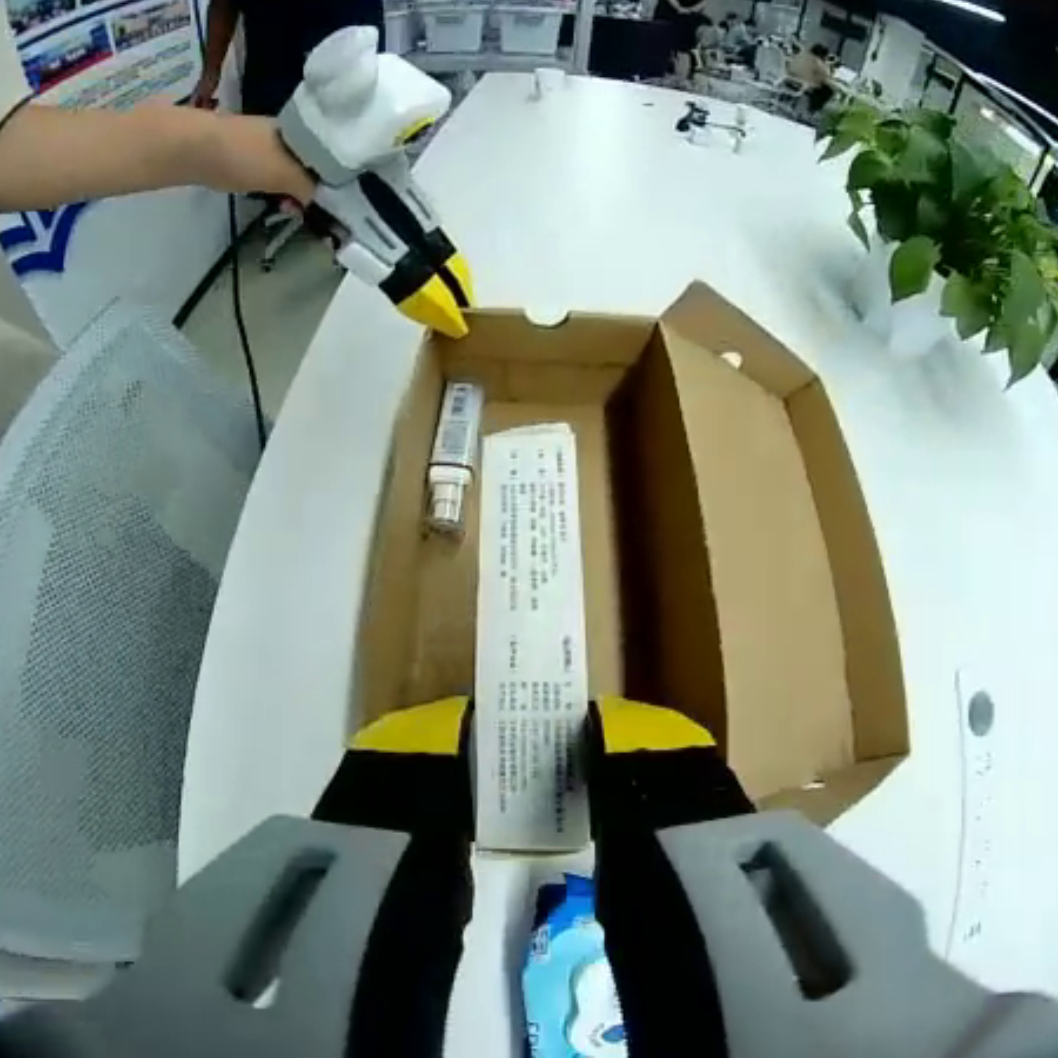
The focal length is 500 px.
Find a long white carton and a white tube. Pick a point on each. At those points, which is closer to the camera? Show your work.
Long white carton: at (534, 624), depth ≈ 12.0 cm
White tube: at (454, 457), depth ≈ 31.5 cm
Compare the depths: 12.0 < 31.5
Answer: long white carton
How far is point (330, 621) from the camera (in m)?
0.28
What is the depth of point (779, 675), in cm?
21.8
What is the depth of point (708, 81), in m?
3.55
